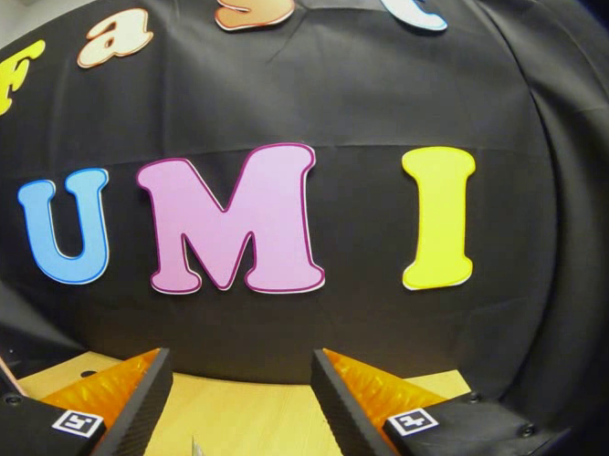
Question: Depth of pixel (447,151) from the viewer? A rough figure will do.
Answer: That's 52 cm.

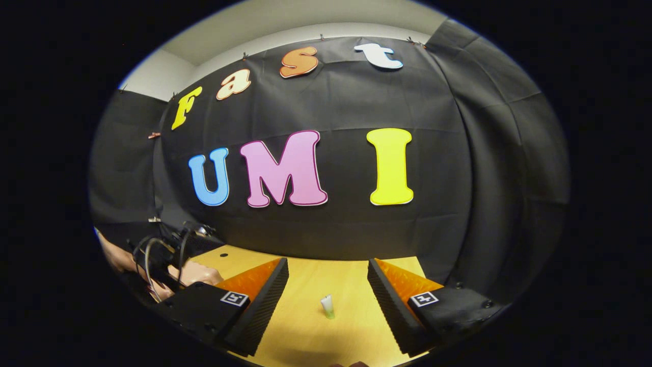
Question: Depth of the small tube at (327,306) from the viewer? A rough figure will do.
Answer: That's 29 cm.

